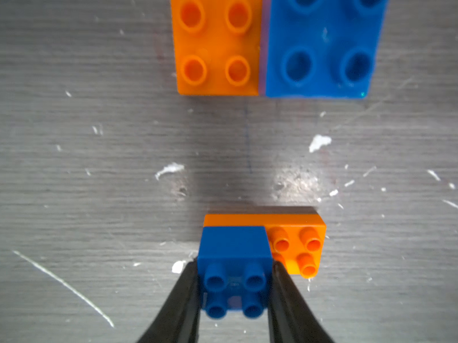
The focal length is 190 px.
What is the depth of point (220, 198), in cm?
10.0
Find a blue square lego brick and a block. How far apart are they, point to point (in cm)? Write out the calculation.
Blue square lego brick: pixel (234, 257), depth ≈ 7.4 cm
Block: pixel (215, 27), depth ≈ 6.5 cm
Offset across the image ≈ 7.7 cm
Depth offset = 7.4 − 6.5 = 0.9 cm
Distance = √(offset across the image² + depth offset²) = √(7.7² + 0.9²) = 7.8 cm
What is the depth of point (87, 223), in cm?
10.4
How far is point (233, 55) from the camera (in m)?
0.067
